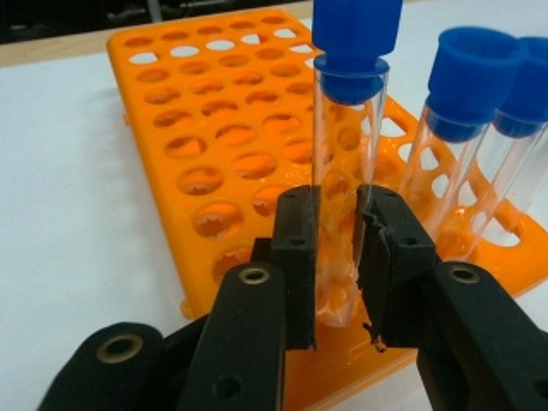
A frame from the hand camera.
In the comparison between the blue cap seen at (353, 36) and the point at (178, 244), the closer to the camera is the blue cap seen at (353, 36).
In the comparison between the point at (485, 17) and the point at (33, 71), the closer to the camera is the point at (33, 71).
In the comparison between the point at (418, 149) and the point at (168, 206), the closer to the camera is the point at (418, 149).
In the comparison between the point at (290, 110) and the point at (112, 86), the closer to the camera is the point at (290, 110).
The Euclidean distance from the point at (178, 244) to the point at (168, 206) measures 1.8 centimetres.
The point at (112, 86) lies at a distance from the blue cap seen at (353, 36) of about 27.7 centimetres.
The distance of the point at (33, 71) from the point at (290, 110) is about 23.9 centimetres.
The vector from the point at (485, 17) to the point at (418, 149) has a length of 40.8 centimetres.
